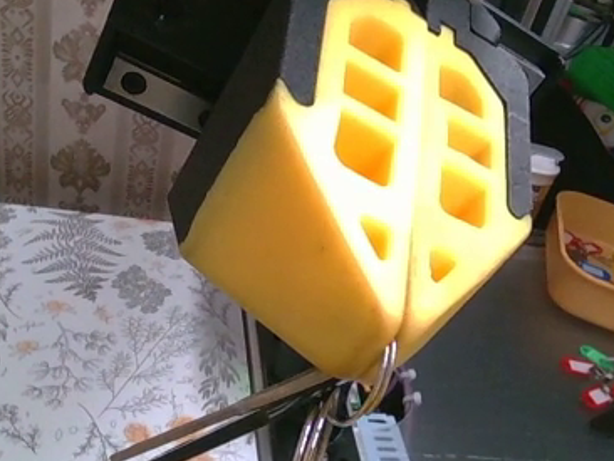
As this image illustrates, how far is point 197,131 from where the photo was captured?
164 mm

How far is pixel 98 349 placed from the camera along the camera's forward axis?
0.574 metres

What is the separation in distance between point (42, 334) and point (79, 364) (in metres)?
0.050

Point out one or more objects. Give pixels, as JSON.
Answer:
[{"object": "small split ring", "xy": [383, 391]}, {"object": "plain dark grey key", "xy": [307, 456]}]

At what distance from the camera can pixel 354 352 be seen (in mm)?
89

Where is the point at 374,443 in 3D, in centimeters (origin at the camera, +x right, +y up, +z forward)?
(5.9, -18.5, 55.9)

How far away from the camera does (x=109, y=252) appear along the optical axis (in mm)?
694

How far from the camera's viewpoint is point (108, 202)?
81.1cm

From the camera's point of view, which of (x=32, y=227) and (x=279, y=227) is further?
(x=32, y=227)

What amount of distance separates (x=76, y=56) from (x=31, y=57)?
0.047 m

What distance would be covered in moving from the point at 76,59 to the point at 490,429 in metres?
0.571

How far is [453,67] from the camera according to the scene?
4.68 inches

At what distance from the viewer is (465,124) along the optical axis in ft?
0.372

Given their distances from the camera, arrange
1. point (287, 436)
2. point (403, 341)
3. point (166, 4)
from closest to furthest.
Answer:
point (403, 341)
point (166, 4)
point (287, 436)

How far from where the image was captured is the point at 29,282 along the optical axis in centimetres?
62.5

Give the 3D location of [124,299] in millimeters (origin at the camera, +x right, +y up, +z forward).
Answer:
(-178, -68, 638)

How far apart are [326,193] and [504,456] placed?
0.560 metres

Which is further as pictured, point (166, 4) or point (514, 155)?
point (166, 4)
